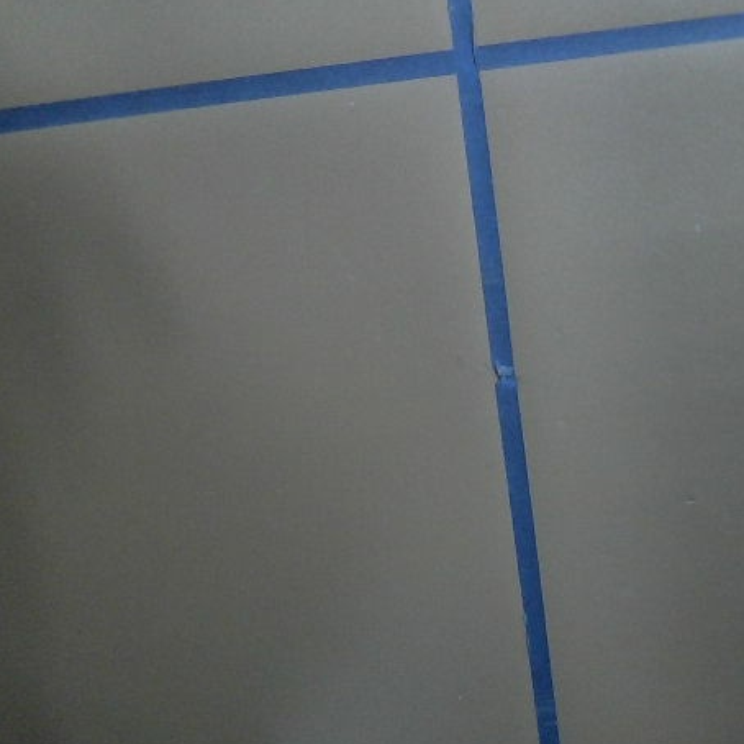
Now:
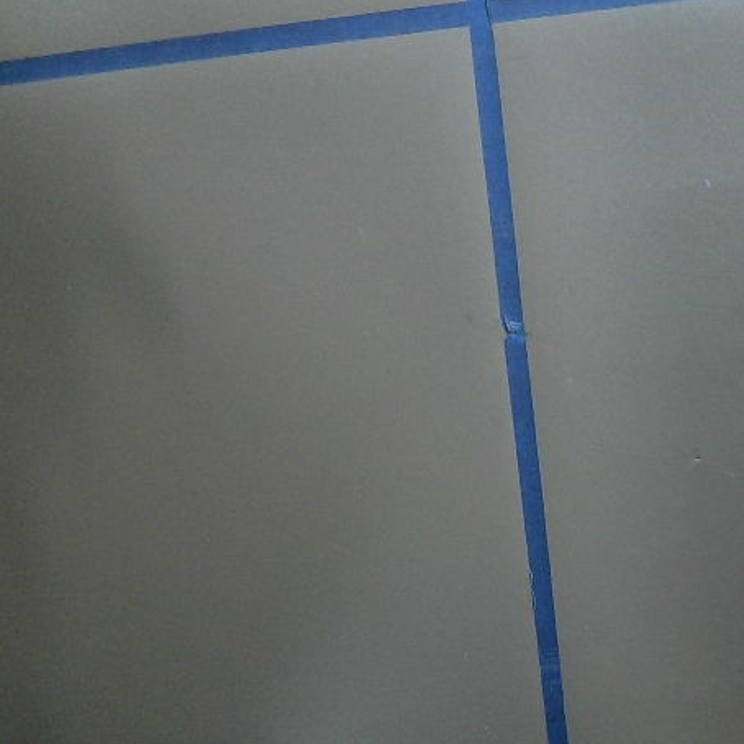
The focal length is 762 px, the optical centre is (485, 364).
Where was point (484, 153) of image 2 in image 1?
[473, 200]
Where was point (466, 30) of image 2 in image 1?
[453, 78]
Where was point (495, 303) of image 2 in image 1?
[486, 349]
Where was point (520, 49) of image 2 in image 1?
[507, 97]
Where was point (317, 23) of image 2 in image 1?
[304, 72]
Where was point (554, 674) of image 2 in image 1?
[549, 715]
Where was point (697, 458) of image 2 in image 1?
[689, 500]
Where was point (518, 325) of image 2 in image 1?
[509, 369]
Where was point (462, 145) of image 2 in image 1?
[451, 192]
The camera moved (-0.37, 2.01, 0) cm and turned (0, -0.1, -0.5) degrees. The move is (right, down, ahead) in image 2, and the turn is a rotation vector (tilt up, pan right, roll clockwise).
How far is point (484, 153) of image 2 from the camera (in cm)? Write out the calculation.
Same point in image 1: (473, 200)
Lens distortion: small
With the camera's turn undone = (473, 200) rotated by (0, 0.1, 0.5) degrees = (476, 200)
Parallax in y = 200 - 153 = 47 px
Pixels from centre = 200 - 364 = -164 px
Depth = (focal length * move down - pixels from centre * move ahead) / parallax = (762 * 2.01 - (-164) * 0) / 47 = (1531.62 - 0) / 47 = 1531.62 / 47 = 32.6 cm
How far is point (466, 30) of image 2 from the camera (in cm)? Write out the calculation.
Same point in image 1: (453, 78)
Lens distortion: small
With the camera's turn undone = (453, 78) rotated by (0, 0.1, 0.5) degrees = (457, 78)
Parallax in y = 78 - 30 = 48 px
Pixels from centre = 78 - 364 = -286 px
Depth = (focal length * move down - pixels from centre * move ahead) / parallax = (762 * 2.01 - (-286) * 0) / 48 = (1531.62 - 0) / 48 = 1531.62 / 48 = 31.9 cm
